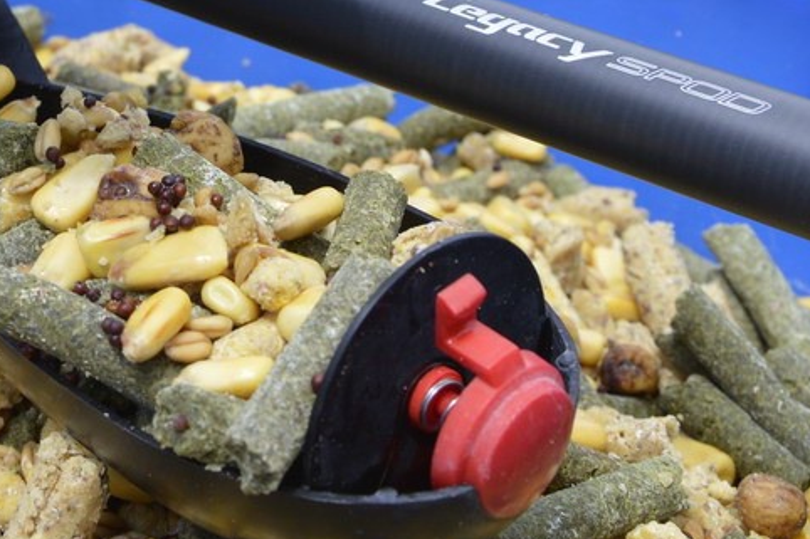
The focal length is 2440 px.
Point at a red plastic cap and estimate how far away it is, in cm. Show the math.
Location: (498, 408)
Opposite edges: (464, 276), (521, 512)
Span in the image = √((521 − 464)² + (512 − 276)²) = 243 px
True span ≈ 2.3 cm
Depth = focal length × true span / span in the image = 2440 × 2.3 / 243 = 23.1 cm
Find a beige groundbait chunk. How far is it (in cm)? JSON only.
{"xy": [46, 528], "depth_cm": 25.6}
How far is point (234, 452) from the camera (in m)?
0.23
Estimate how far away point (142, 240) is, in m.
0.26
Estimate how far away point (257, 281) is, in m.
0.25
